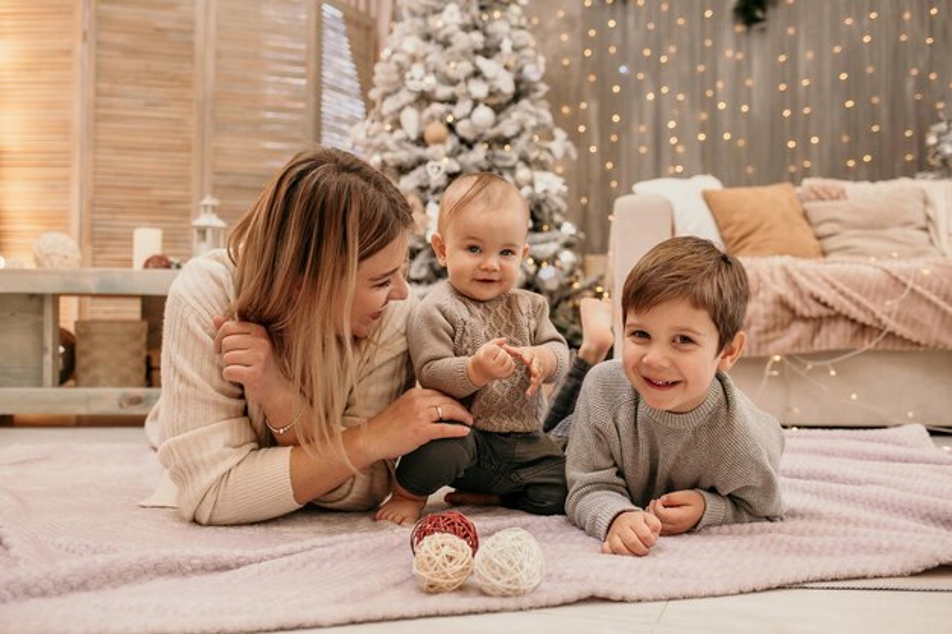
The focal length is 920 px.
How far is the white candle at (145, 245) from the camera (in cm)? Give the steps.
Endpoints: (142, 226), (142, 269)
True size ~ 16.1 cm
Size in the image = 269 - 226 = 43 px
Distance from the camera = focal length * true size / size in the image = 920 * 16.1 / 43 = 344.5 cm
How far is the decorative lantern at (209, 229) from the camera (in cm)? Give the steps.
Endpoints: (206, 195), (209, 251)
True size ~ 21.9 cm
Size in the image = sqrt((209 - 206)**2 + (251 - 195)**2) = 56 px
Distance from the camera = focal length * true size / size in the image = 920 * 21.9 / 56 = 359.8 cm
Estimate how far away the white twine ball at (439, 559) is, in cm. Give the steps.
Endpoints: (412, 562), (474, 562)
True size ~ 7.7 cm
Size in the image = 474 - 412 = 62 px
Distance from the camera = focal length * true size / size in the image = 920 * 7.7 / 62 = 114.3 cm
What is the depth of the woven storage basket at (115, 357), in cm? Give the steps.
Endpoints: (75, 353), (147, 353)
True size ~ 25.3 cm
Size in the image = 147 - 75 = 72 px
Distance from the camera = focal length * true size / size in the image = 920 * 25.3 / 72 = 323.3 cm
